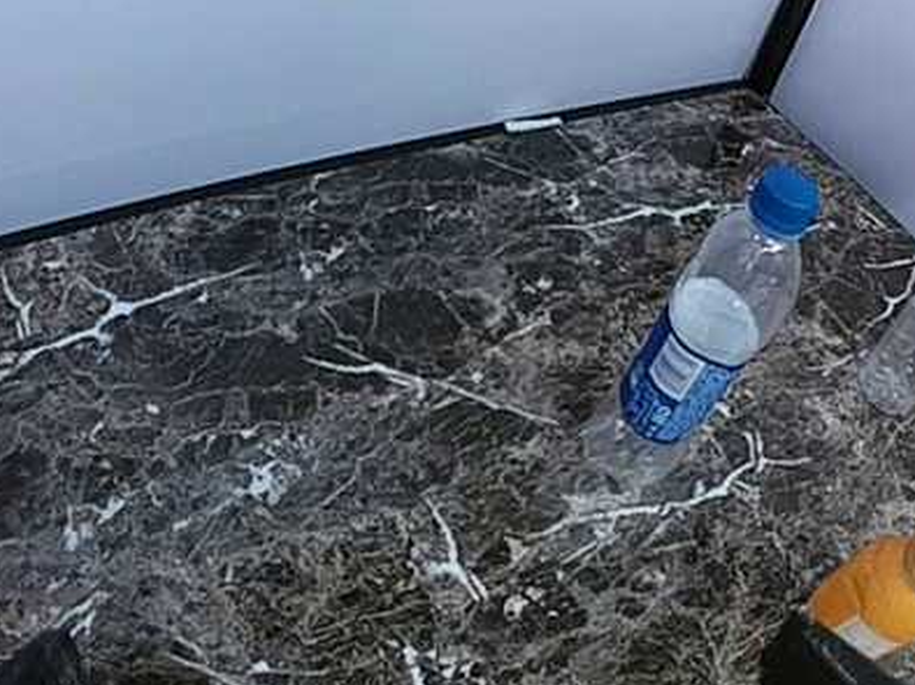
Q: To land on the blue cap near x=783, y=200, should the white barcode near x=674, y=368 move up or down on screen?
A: up
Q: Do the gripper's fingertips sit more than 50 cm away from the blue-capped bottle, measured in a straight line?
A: nope
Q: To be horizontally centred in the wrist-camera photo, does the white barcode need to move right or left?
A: left
